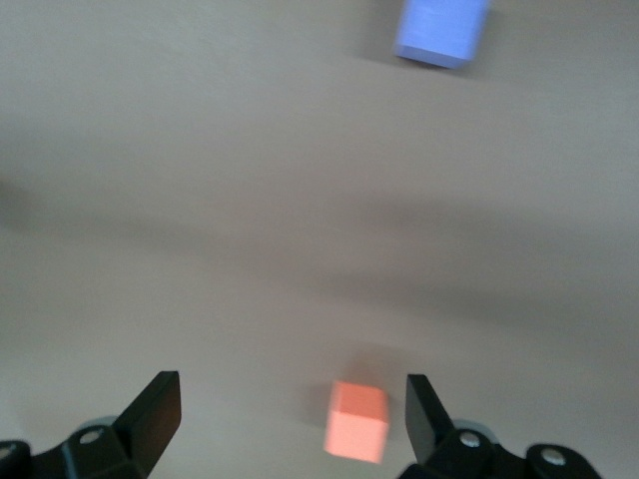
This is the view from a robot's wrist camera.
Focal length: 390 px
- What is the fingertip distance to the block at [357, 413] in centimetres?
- Approx. 33.3 centimetres.
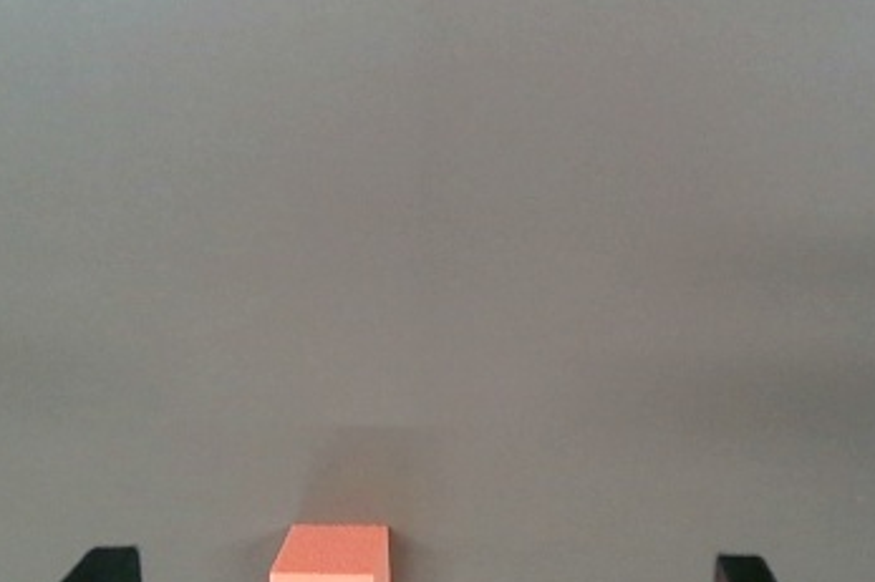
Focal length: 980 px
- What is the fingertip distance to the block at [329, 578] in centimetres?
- Approx. 42.4 centimetres.
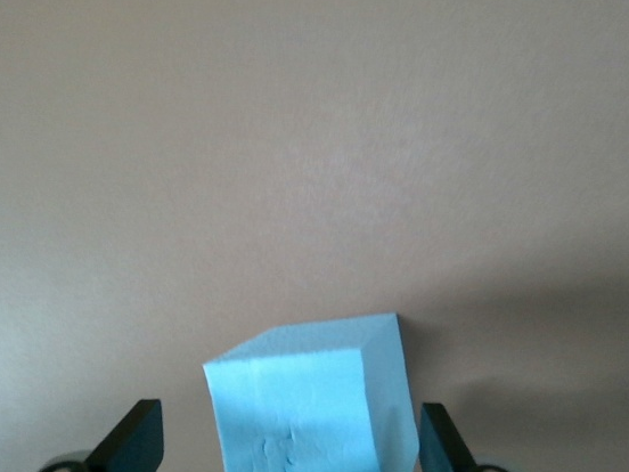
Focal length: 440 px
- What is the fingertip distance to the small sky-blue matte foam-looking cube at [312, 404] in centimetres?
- Approx. 3.0 centimetres.
